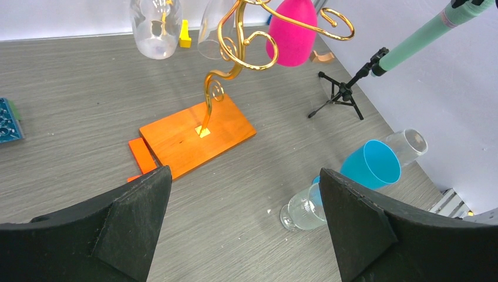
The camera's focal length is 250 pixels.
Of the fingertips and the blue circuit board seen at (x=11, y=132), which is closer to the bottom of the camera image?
the fingertips
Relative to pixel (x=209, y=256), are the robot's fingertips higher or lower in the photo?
higher
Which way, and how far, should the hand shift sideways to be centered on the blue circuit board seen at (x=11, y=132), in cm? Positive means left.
+36.7
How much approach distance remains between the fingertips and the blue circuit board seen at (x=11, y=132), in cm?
18.2
